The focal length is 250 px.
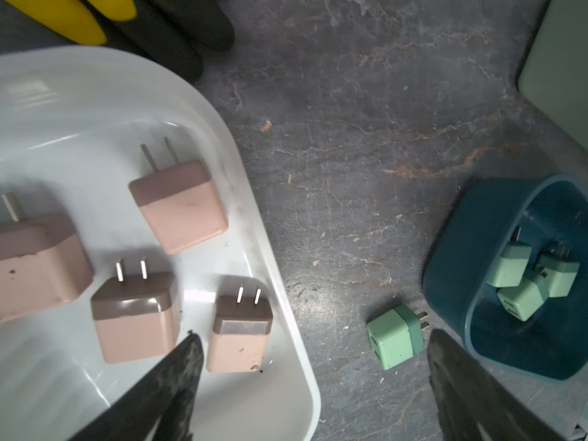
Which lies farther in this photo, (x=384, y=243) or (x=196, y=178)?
(x=384, y=243)

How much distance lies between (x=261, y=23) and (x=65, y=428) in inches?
10.77

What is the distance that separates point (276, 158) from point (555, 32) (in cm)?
26.3

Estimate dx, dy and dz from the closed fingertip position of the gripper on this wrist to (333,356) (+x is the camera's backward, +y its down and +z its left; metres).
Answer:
(-0.147, 0.077, -0.032)

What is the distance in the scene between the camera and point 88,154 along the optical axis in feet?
0.506

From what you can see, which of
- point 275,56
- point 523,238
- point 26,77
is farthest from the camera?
point 523,238

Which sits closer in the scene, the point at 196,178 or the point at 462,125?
the point at 196,178

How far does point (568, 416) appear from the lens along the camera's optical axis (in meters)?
0.422

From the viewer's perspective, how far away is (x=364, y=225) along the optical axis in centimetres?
21.7

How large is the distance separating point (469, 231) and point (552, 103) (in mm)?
139

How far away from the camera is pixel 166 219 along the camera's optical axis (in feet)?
0.488

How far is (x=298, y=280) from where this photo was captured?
213 mm

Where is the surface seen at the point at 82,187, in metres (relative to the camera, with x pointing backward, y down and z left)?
(-0.158, -0.019, 0.127)

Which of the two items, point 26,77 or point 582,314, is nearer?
point 26,77

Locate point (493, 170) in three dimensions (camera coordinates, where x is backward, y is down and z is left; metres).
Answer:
(-0.242, -0.049, -0.208)

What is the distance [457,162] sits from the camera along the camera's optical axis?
0.745ft

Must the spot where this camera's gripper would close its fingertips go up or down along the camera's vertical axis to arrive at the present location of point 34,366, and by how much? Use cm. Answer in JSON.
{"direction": "down", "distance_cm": 3.3}

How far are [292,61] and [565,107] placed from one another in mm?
253

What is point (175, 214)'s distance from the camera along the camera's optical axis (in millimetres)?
148

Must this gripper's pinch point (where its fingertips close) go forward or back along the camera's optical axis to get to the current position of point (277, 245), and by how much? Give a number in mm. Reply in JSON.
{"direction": "forward", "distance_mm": 105}

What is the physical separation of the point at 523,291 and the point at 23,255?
433mm

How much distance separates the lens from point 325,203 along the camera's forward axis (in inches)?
7.98

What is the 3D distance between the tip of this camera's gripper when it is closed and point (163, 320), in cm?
11.0

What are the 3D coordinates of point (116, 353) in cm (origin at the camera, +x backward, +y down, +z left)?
(-16.2, 7.7, 10.9)

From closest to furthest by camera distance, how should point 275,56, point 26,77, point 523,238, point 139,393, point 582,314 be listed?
1. point 139,393
2. point 26,77
3. point 275,56
4. point 523,238
5. point 582,314

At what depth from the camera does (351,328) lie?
0.240 metres

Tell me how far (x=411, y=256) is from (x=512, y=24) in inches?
8.67
